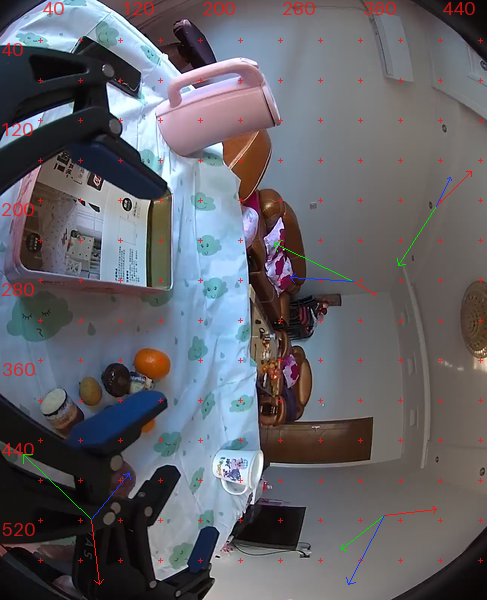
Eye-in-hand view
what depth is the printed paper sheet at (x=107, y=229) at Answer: 23.3 cm
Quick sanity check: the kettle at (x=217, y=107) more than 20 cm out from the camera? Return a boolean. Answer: true
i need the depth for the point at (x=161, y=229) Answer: 29.9 cm
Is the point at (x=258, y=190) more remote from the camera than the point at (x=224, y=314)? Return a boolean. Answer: true
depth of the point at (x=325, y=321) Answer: 464.8 cm
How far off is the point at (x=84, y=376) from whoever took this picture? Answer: 18.9 cm
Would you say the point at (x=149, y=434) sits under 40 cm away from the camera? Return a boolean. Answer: true
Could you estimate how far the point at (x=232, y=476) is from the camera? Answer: 39.8 cm
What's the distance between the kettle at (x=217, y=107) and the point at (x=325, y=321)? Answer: 476.0 cm
